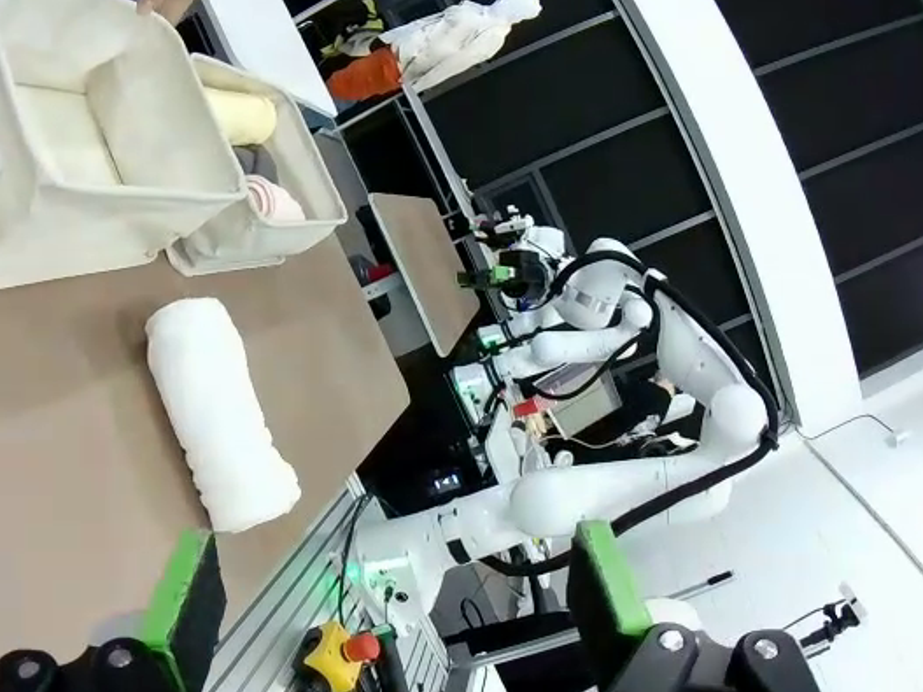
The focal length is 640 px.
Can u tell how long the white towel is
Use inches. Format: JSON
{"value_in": 8.0}
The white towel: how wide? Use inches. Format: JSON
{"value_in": 3.1}
